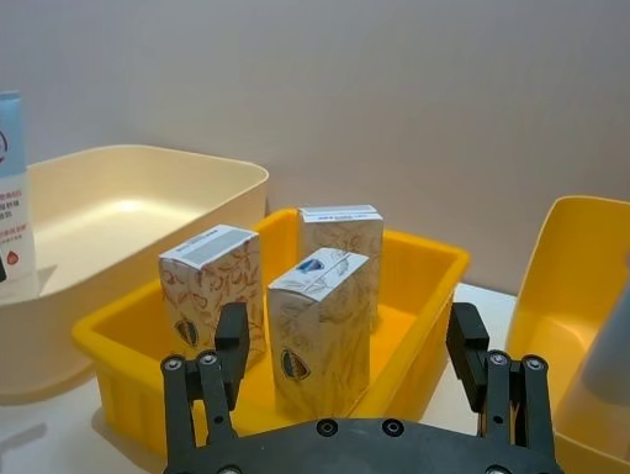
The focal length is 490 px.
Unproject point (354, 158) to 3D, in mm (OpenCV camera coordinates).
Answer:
(41, -82, 504)

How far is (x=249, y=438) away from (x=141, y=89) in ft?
1.899

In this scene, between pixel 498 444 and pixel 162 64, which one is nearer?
pixel 498 444

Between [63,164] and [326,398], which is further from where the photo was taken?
[63,164]

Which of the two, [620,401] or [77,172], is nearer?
[620,401]

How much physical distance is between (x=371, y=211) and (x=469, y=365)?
0.231 meters

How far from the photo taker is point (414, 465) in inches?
4.44

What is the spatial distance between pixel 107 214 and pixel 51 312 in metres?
0.333

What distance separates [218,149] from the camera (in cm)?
58.4

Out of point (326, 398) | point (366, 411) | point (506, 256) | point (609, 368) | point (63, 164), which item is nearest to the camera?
point (609, 368)

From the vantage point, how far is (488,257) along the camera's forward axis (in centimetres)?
47.5

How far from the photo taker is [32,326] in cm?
29.9

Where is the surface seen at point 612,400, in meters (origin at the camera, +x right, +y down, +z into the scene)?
(0.112, 0.061, 0.181)

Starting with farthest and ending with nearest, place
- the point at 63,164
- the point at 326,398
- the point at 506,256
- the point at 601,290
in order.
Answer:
the point at 63,164 > the point at 506,256 > the point at 601,290 > the point at 326,398

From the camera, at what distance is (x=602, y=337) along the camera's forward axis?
18.4 cm

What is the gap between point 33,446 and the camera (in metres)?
0.291

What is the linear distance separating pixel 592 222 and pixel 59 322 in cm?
40.0

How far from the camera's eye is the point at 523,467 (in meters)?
0.112

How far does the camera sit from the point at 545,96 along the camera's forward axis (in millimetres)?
401

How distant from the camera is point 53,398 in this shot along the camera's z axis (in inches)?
12.76

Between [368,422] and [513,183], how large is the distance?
1.212 feet

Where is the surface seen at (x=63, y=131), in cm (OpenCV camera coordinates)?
(-37.1, -15.6, 71.0)

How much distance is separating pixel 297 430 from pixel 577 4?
39.6 cm
